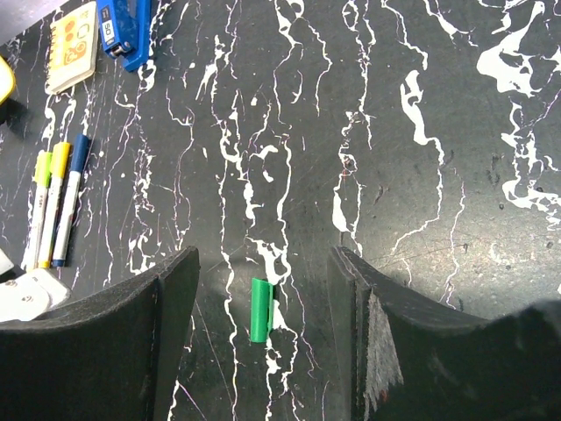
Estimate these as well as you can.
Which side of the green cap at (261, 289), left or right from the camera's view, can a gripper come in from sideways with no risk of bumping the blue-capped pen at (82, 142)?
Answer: Right
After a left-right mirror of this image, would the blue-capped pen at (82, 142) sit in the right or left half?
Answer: Right
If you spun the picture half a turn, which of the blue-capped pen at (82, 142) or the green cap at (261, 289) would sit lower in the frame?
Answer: The blue-capped pen
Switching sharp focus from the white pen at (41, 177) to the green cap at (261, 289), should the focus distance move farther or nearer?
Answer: Nearer
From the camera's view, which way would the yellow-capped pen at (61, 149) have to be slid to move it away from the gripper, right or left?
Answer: Left
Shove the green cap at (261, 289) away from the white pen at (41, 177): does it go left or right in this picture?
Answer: Right
